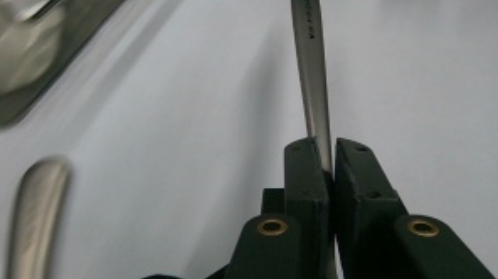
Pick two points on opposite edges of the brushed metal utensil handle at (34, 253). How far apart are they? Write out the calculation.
Real span: about 1.4 cm
Edge pixels: (11, 249), (49, 256)
Span in the image = sqrt((49 - 11)^2 + (256 - 249)^2) = 39 px
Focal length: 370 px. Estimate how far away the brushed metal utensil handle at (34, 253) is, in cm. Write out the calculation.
Distance = focal length * real span / span in the image = 370 * 1.4 / 39 = 13.3 cm
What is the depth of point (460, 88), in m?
0.21
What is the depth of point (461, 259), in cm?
6.1
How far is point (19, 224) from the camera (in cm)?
13.7
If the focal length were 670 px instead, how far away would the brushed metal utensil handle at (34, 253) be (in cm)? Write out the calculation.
Distance = focal length * real span / span in the image = 670 * 1.4 / 39 = 24.1 cm
